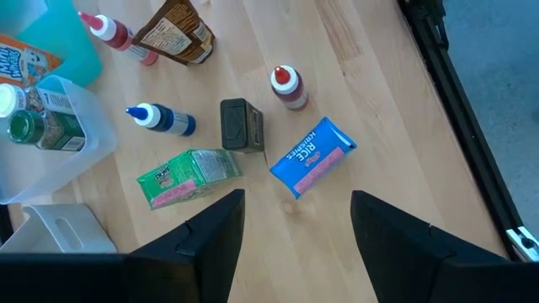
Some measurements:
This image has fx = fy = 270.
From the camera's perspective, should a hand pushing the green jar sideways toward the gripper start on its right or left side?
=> left
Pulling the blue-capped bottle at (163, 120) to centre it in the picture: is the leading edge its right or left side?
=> right
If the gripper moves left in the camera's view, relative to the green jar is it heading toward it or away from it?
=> toward it
